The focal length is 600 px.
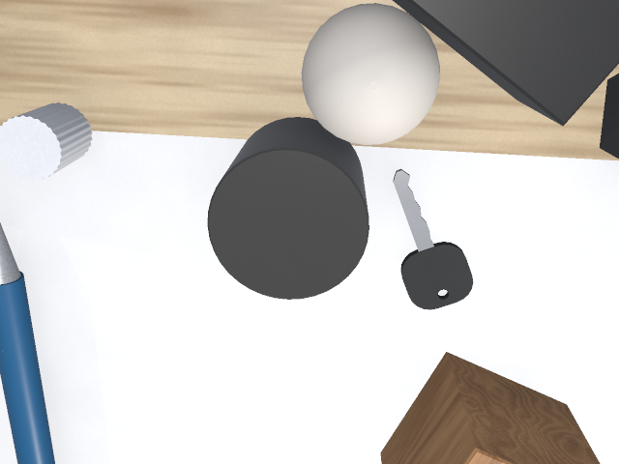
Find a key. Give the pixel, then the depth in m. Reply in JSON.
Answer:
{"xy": [430, 259], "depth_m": 0.213}

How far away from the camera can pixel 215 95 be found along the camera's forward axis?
0.198 m

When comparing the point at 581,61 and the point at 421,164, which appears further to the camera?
the point at 421,164

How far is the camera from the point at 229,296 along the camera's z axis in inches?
8.86

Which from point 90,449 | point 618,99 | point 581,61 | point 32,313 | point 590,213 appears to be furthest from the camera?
point 90,449

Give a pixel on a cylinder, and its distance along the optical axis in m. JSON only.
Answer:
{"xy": [290, 211], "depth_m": 0.163}

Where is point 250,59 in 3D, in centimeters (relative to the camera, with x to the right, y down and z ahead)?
(-1.9, -5.6, 19.3)

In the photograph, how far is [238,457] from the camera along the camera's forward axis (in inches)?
9.93

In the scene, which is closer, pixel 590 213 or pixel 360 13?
pixel 360 13

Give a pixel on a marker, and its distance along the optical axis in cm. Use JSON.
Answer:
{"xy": [15, 347], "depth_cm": 22.3}

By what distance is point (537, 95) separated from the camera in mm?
150

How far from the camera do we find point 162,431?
0.249 meters

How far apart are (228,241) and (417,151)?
0.074m

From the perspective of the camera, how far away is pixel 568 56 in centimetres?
14.6

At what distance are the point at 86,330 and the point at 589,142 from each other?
19.5cm

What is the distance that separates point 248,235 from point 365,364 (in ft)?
0.303

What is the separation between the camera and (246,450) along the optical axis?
0.251 metres

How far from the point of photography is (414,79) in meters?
0.158

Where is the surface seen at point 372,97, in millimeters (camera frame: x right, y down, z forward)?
(17, -35, 157)

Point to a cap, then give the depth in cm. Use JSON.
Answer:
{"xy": [44, 140], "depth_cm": 18.1}

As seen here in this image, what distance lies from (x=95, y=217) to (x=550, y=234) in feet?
0.532

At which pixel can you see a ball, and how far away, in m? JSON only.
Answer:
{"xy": [370, 73], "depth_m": 0.155}
